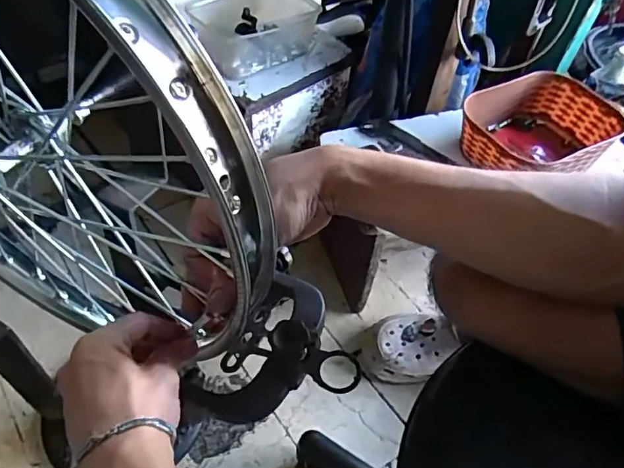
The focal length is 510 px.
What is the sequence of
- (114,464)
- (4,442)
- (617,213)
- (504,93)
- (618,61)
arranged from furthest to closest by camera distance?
1. (618,61)
2. (504,93)
3. (4,442)
4. (617,213)
5. (114,464)

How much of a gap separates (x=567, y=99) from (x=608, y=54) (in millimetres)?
634

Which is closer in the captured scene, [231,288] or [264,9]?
[231,288]

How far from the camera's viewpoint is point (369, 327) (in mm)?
829

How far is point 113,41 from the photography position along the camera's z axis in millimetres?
218

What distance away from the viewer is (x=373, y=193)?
349 millimetres

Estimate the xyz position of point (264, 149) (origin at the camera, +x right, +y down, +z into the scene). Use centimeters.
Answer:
(-7.4, -13.0, 79.3)

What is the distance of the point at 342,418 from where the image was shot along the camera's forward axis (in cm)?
74.0

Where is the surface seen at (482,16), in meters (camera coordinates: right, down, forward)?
(0.253, -0.323, 0.777)

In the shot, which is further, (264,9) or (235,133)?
(264,9)

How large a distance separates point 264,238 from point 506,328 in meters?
0.20

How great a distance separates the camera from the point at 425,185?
34.6 cm

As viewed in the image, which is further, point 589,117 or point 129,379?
point 589,117

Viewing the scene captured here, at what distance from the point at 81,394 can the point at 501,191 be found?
0.28 meters

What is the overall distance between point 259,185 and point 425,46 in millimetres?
536

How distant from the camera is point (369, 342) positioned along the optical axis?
80.6 centimetres

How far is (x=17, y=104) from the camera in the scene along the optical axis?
0.37 metres

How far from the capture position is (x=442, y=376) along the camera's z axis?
42.3cm

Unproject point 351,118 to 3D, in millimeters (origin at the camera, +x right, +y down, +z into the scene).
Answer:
(65, -192, 862)

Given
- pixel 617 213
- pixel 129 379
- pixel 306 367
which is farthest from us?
pixel 306 367

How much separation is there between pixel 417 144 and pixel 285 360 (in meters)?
0.49

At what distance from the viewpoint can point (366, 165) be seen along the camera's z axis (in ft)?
1.14

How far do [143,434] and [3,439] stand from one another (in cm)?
55.7
